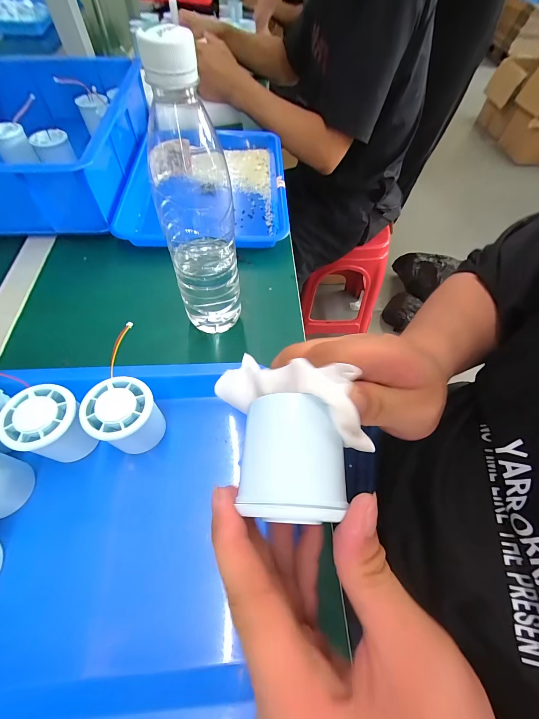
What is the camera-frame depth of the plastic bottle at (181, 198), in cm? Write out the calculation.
Opposite edges: (160, 23), (223, 332)
Physical size across the line of sight ≈ 28.8 cm
Size in the image = √((223 − 160)² + (332 − 23)²) = 315 px
Focal length ≈ 280 px
Distance from the camera = focal length × physical size ÷ size in the image = 280 × 28.8 ÷ 315 = 25.6 cm
